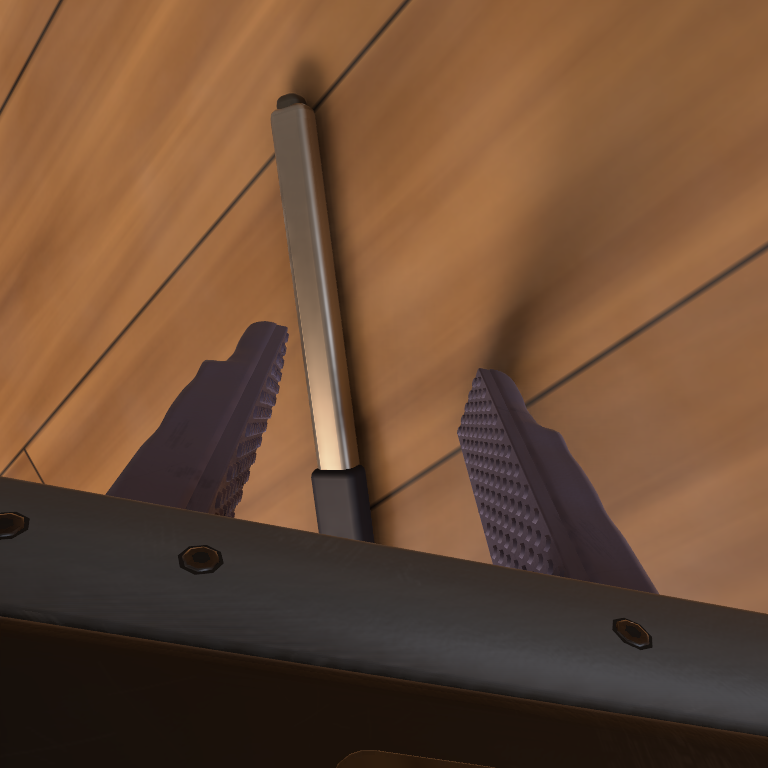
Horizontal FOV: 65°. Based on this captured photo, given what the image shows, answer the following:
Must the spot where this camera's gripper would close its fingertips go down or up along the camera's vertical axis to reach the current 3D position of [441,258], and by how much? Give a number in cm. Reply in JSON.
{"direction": "up", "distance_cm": 3.9}

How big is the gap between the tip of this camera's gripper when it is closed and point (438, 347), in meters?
0.026

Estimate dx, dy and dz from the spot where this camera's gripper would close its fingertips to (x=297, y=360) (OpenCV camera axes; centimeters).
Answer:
(-2.9, -0.8, 3.7)

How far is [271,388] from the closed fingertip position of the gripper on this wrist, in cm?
4.1

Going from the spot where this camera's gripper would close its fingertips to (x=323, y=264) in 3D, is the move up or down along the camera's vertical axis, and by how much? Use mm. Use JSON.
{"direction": "up", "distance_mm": 39}

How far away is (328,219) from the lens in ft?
0.682

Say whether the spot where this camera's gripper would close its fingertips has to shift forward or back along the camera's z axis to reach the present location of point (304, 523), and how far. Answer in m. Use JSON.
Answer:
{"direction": "forward", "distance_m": 0.048}

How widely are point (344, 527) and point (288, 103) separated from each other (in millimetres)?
143

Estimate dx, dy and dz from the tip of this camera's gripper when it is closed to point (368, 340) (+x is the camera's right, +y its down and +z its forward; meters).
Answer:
(-0.003, -0.015, 0.022)

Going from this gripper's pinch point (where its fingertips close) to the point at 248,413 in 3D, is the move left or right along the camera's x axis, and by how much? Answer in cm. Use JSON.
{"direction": "left", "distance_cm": 2.5}

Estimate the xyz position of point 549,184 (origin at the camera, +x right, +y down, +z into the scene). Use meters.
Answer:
(0.047, -0.057, 0.174)

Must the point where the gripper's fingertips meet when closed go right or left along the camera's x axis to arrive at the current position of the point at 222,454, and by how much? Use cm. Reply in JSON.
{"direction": "left", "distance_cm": 2.6}

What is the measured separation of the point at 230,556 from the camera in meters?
0.068

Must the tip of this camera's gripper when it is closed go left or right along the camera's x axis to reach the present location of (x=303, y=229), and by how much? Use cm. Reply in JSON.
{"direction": "left", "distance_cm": 2.4}

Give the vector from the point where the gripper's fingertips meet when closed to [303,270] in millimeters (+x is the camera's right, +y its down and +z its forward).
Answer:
(-25, -38, 18)

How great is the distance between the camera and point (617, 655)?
0.067 metres

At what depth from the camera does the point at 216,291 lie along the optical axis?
23.5 centimetres

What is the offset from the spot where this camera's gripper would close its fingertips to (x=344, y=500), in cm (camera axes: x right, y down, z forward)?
(-1.1, 4.0, 2.3)
